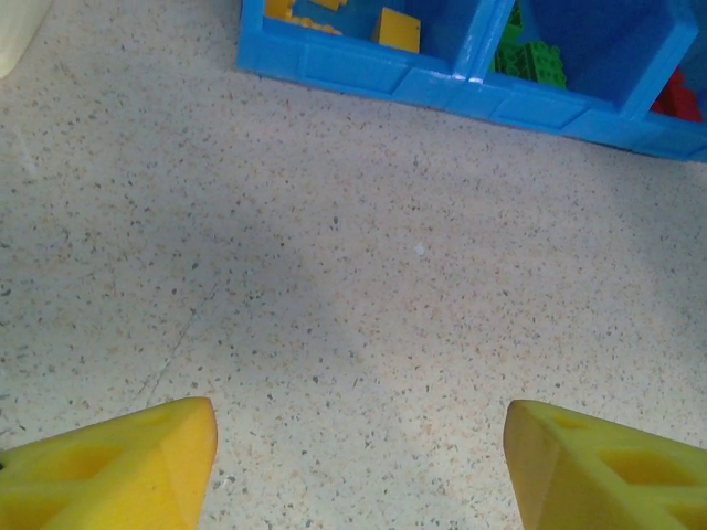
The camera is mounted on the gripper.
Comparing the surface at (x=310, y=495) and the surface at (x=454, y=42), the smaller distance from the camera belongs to the surface at (x=310, y=495).
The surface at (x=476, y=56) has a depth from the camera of 286 mm.
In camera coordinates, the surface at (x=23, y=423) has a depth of 202 mm.
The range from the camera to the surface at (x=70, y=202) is 240 mm.
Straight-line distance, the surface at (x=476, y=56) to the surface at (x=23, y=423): 332 mm.
